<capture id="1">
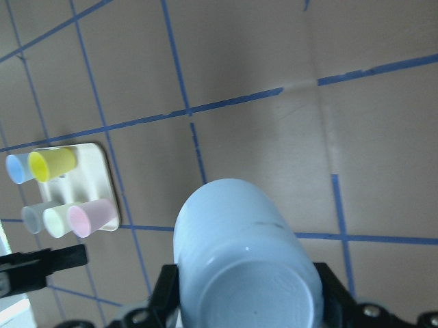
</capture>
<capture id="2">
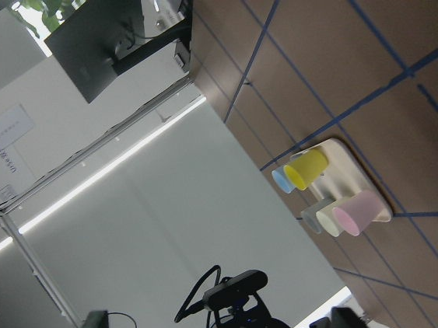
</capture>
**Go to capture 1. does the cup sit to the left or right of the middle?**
Left.

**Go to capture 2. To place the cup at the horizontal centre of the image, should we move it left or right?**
Left.

